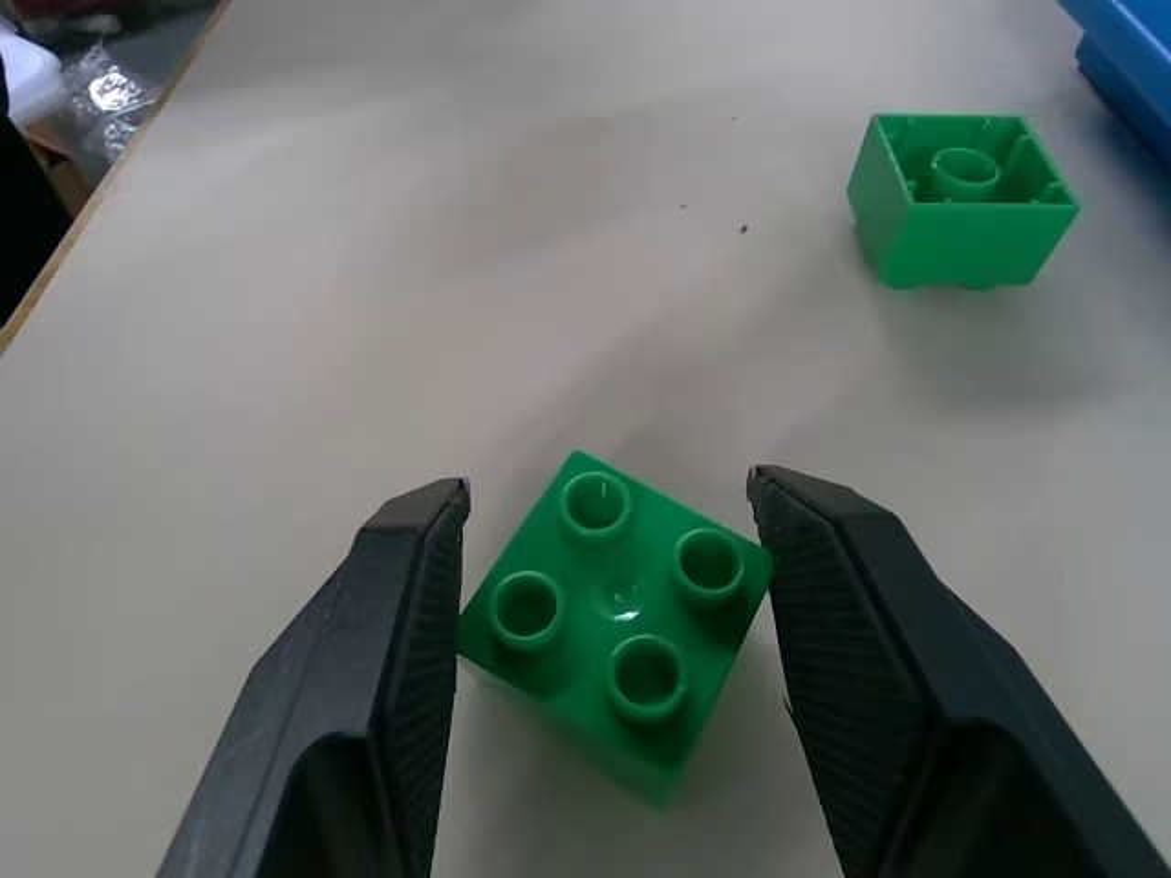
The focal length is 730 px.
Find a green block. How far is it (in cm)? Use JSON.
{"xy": [617, 622], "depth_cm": 8.9}
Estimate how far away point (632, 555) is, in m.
0.10
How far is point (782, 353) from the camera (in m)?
0.14
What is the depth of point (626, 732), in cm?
7.7
